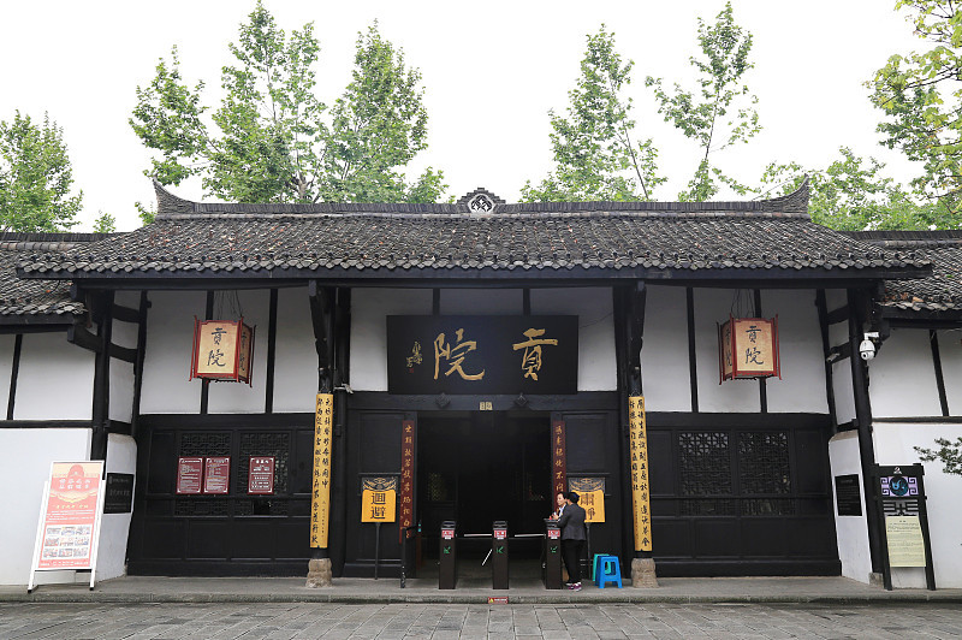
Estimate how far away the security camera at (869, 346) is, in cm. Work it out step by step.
Endpoints: (871, 331), (866, 361)
Physical size ≈ 40.8 cm
Size in pixels = sqrt((871 - 866)^2 + (361 - 331)^2) = 30 px
Focal length ≈ 710 px
Distance = focal length * physical size / size in pixels = 710 * 40.8 / 30 = 965.6 cm
